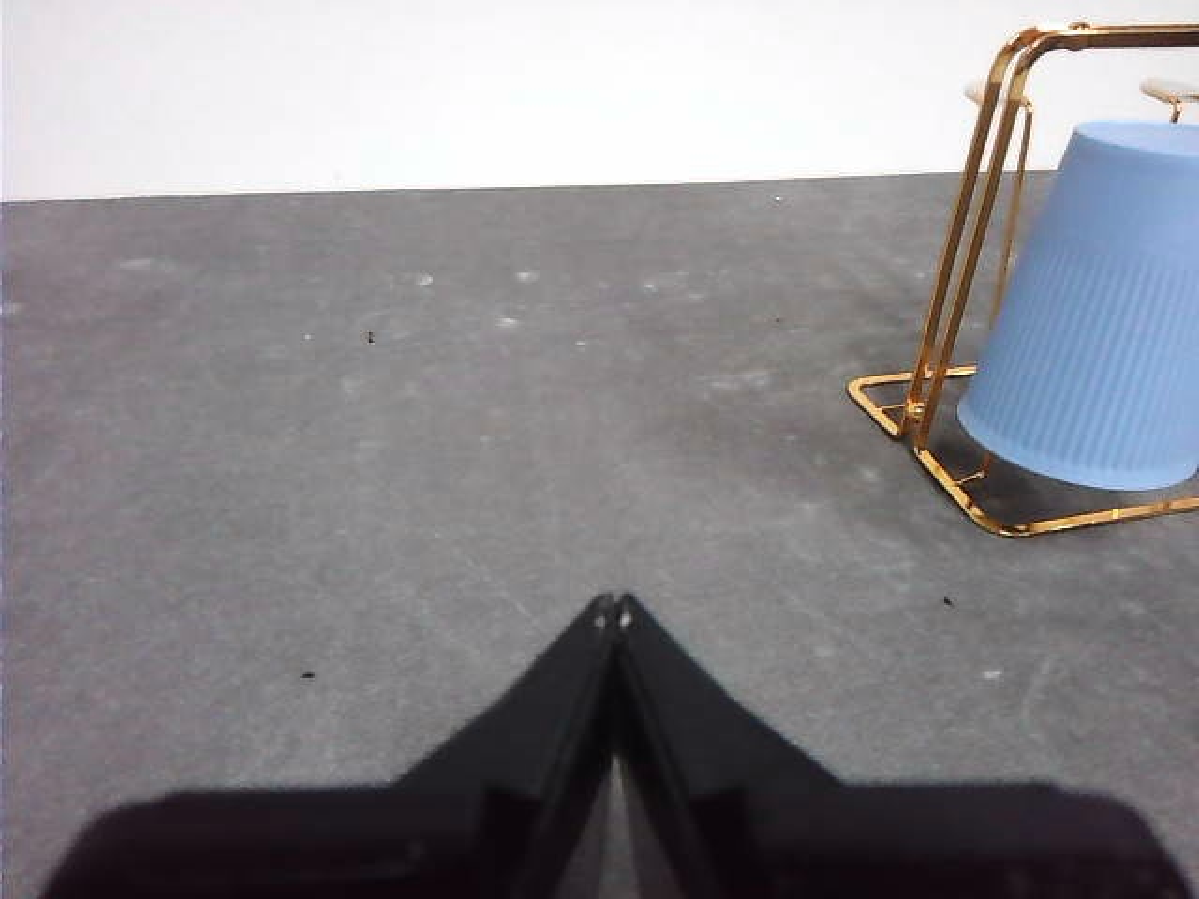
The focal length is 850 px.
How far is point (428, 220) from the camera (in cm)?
65.9
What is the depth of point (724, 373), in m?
0.459
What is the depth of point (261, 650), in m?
0.287
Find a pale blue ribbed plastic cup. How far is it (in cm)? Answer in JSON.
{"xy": [1083, 388], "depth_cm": 29.1}
